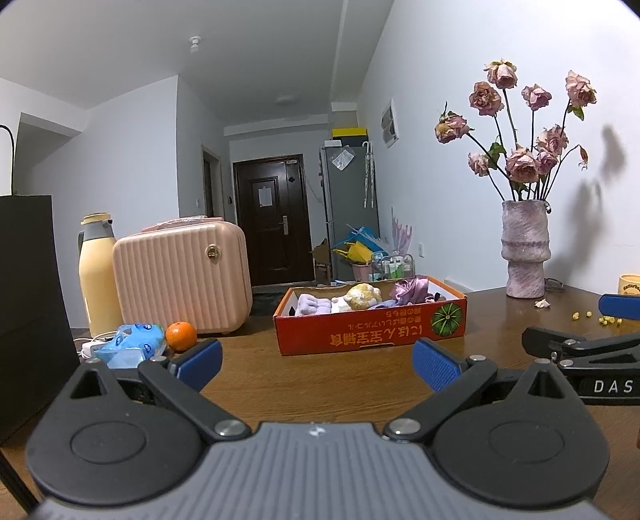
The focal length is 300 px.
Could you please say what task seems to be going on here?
The gripper seems to be getting ready to handle or tidy items on the wooden table, though nothing is being held yet.
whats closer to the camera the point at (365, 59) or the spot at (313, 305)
The spot at (313, 305) is the nearer one.
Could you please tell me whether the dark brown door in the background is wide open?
No, it looks closed.
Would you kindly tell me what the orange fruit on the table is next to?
The orange fruit is next to a blue and white soft packet.
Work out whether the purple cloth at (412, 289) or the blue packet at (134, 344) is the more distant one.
I'd go with the purple cloth.
